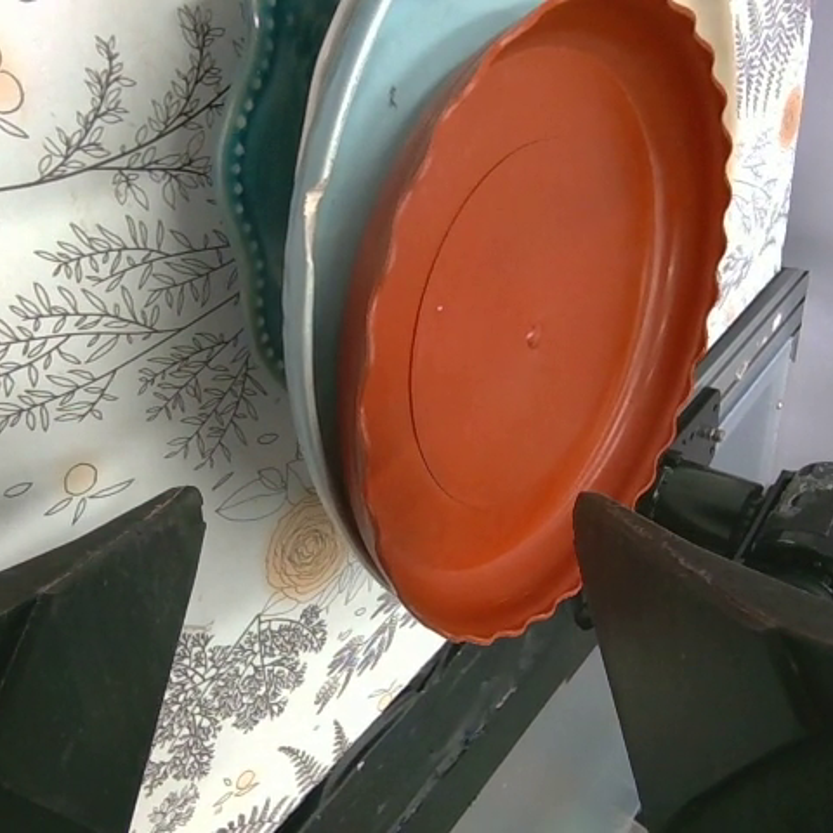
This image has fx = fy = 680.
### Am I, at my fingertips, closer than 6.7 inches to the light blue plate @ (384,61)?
Yep.

